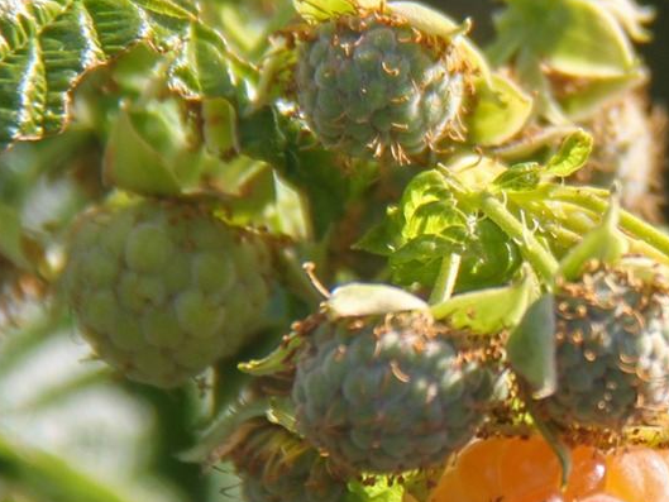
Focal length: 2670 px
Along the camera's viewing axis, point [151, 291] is 0.17 m out.
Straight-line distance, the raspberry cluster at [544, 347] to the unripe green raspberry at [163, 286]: 0.03 m.
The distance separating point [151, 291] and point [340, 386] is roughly 0.02 m.
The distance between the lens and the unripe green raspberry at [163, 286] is 0.17 m.
